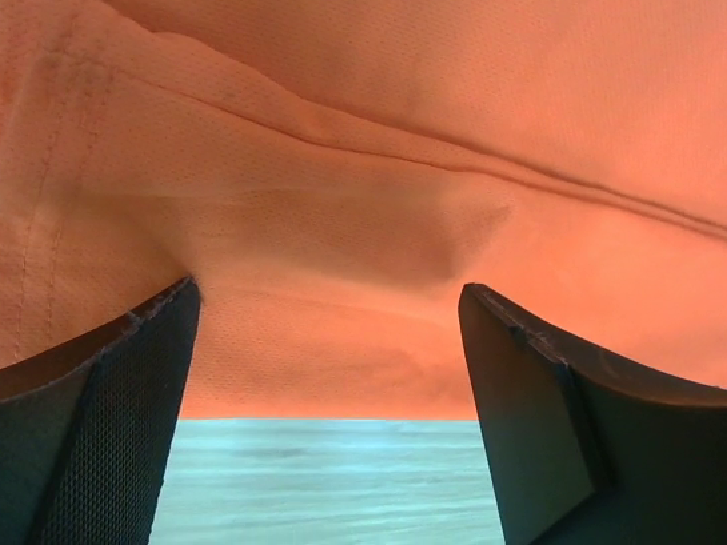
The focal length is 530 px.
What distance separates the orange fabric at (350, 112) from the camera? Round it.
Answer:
14 centimetres
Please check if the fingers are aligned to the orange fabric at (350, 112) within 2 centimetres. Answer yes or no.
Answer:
no
